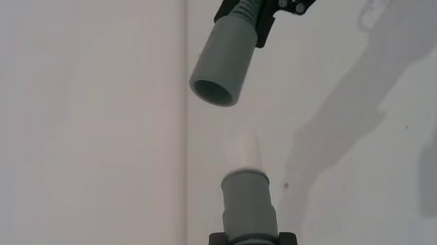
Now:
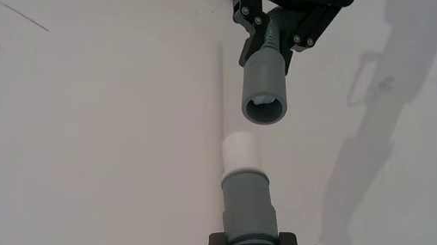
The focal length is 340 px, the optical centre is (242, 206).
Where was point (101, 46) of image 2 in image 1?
out of view
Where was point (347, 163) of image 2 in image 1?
[331, 89]
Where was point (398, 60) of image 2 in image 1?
out of view
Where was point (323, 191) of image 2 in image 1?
[301, 120]
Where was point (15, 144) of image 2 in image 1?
out of view
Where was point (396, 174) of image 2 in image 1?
[388, 107]
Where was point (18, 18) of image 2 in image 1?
out of view
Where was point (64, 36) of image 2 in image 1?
out of view
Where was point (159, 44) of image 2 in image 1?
out of view
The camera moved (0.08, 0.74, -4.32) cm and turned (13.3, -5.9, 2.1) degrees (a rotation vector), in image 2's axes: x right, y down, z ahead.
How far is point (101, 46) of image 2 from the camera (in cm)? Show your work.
Same point in image 1: out of view, so can't triangulate
Depth ≈ 41.2 cm
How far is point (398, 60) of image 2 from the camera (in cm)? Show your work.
Same point in image 1: out of view, so can't triangulate
Depth ≈ 36.7 cm
